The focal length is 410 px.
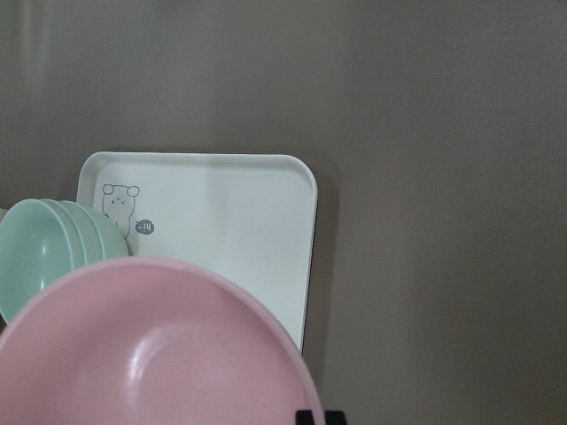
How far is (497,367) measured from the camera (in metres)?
0.278

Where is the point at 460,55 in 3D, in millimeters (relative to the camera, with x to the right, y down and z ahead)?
(130, -116, 304)

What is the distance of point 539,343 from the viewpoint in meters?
0.268

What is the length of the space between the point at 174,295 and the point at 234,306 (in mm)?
29

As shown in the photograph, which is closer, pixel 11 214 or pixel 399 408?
pixel 399 408

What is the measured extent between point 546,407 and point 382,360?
4.25 inches

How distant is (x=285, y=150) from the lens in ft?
1.208

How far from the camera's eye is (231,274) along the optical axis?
1.259 feet

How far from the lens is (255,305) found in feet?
0.728

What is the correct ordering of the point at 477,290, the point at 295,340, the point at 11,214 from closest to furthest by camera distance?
the point at 477,290, the point at 295,340, the point at 11,214

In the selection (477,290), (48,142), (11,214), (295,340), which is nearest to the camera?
(477,290)

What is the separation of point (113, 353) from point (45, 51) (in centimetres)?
52.0

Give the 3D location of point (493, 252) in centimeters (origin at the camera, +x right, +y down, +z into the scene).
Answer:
(14.5, 2.9, 28.5)

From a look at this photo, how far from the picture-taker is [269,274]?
36.5 centimetres

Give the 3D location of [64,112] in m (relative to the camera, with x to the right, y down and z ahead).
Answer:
(-0.283, -0.127, 0.526)

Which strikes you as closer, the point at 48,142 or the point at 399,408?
the point at 399,408

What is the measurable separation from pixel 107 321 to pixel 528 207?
0.877ft

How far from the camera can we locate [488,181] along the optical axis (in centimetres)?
28.9

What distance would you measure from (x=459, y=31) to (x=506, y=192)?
12.6 cm

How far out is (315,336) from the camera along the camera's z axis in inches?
13.45

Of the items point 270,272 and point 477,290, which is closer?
point 477,290

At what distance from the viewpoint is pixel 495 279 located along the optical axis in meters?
0.283

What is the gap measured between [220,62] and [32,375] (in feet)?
1.063
